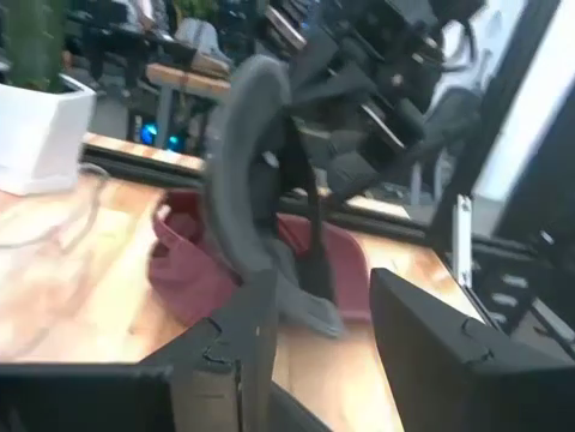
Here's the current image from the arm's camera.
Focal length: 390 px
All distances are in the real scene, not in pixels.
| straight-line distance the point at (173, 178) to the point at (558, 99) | 113.9 in |
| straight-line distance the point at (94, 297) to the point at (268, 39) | 11.6 in |
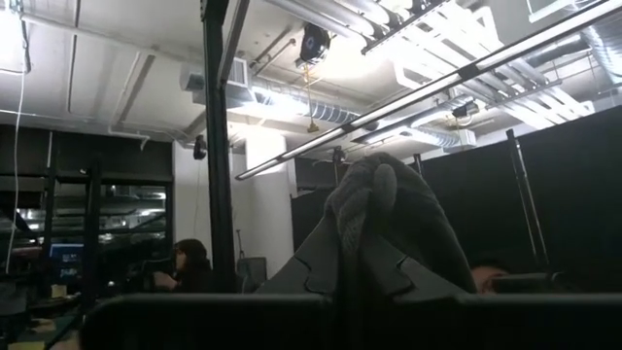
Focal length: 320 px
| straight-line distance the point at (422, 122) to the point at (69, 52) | 138.5 in |
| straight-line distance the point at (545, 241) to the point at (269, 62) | 101.3 in |
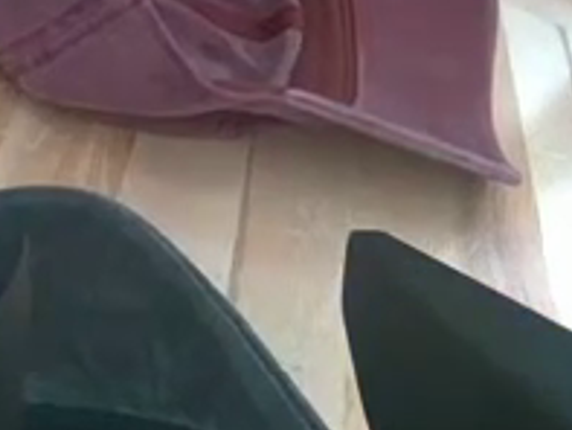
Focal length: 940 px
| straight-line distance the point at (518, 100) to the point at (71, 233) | 12.1 in |
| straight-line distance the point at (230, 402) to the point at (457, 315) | 6.0 in |
